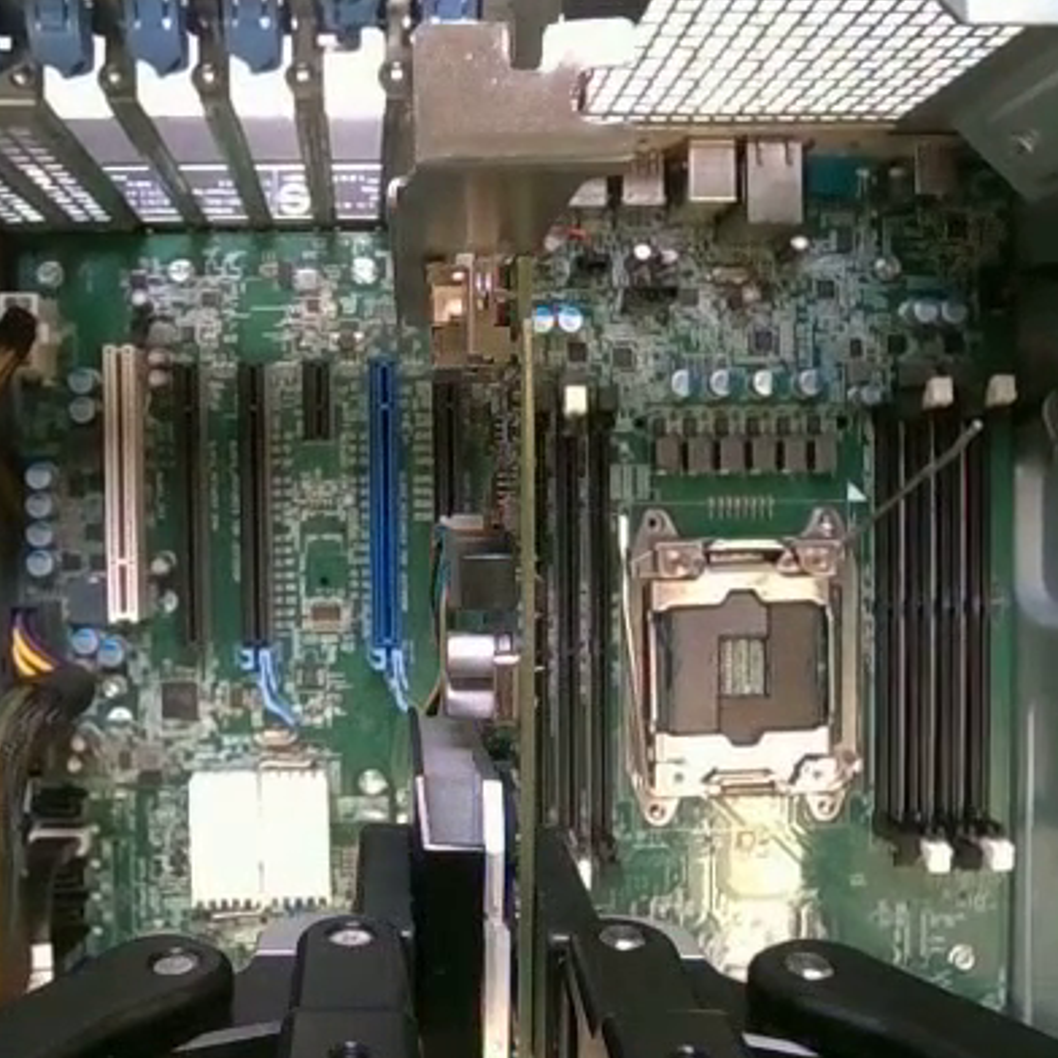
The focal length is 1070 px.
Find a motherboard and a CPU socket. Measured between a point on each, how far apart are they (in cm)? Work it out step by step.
Motherboard: pixel (273, 481), depth ≈ 34.0 cm
CPU socket: pixel (743, 627), depth ≈ 34.4 cm
Gap in the image plane ≈ 15.8 cm
Depth gap = 34.4 - 34.0 = 0.4 cm
Total distance = √(gap in the image plane² + depth gap²) = √(15.8² + 0.4²) = 15.8 cm
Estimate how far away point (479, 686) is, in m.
0.154
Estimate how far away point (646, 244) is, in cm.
33.8
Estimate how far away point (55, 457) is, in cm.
33.7
